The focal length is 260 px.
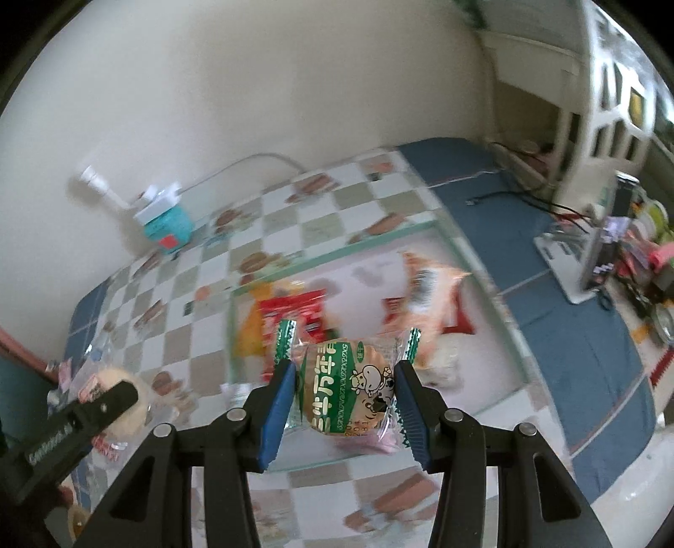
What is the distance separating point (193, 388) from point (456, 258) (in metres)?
0.384

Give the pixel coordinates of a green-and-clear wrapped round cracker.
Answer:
(346, 388)

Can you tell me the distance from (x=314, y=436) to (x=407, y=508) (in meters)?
0.121

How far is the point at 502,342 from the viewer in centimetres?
23.5

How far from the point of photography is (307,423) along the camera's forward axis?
0.115 metres

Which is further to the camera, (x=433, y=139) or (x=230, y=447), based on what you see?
(x=433, y=139)

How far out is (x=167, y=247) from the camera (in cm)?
46.0

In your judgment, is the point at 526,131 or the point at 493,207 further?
the point at 526,131

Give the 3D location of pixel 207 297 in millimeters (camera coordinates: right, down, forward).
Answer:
(-214, 1, 375)

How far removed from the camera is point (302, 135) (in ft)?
1.420

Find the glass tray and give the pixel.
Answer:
[491,337]

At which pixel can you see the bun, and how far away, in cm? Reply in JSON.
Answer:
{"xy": [143, 414], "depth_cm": 12.3}

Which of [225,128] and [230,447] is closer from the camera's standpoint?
[230,447]

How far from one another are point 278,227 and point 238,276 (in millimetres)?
107

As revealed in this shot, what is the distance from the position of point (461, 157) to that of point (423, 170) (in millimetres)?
104

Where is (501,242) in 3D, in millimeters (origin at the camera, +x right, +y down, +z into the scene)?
(223, -76, 307)

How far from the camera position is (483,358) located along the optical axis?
9.35 inches

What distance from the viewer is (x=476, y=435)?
6.2 centimetres

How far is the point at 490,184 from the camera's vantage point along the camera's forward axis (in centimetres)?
37.0

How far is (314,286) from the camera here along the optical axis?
0.334 m
